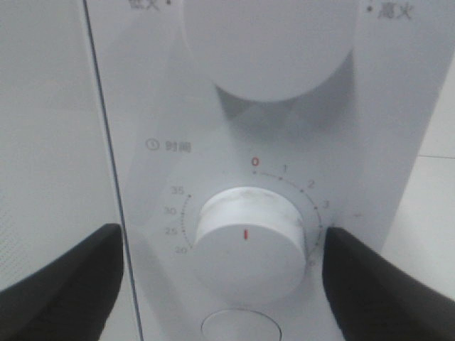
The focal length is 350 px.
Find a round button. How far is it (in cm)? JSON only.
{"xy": [242, 328], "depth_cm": 15.3}
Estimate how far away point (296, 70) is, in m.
0.07
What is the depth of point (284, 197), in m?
0.11
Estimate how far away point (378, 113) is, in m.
0.09
